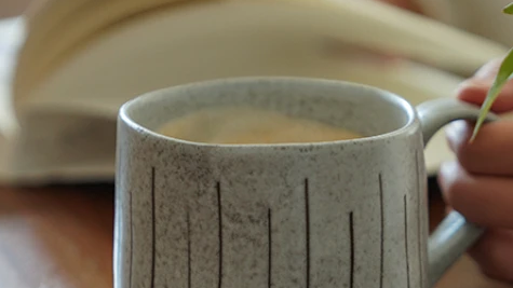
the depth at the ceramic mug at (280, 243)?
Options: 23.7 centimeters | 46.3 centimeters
46.3 centimeters
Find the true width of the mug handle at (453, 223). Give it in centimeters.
1.2 centimeters
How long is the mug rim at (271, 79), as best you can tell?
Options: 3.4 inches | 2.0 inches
3.4 inches
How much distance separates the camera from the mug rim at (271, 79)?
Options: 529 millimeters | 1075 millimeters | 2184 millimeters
529 millimeters
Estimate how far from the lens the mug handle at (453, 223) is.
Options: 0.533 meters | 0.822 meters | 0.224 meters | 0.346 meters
0.533 meters
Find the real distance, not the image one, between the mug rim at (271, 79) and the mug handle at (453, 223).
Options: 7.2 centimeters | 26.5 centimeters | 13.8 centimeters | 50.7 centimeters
7.2 centimeters
